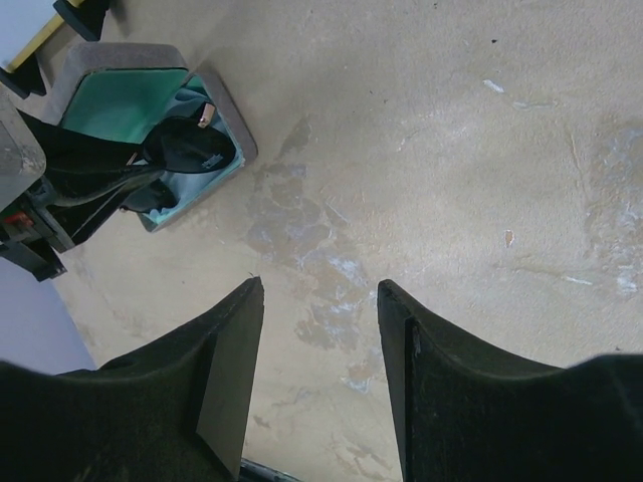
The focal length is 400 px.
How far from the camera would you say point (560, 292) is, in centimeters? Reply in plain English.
Point (560, 292) has a depth from the camera of 19.3 centimeters.
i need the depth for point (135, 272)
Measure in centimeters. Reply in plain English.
Point (135, 272) appears at a camera distance of 44.1 centimeters.
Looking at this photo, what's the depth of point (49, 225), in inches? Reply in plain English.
From the viewpoint of this photo, point (49, 225) is 7.9 inches away.
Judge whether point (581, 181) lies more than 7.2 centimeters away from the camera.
Yes
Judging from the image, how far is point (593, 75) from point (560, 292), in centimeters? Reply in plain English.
The direct distance between point (593, 75) and point (560, 292) works out to 9.9 centimeters.
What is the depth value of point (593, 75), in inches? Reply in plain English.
The distance between the lens and point (593, 75) is 6.1 inches.
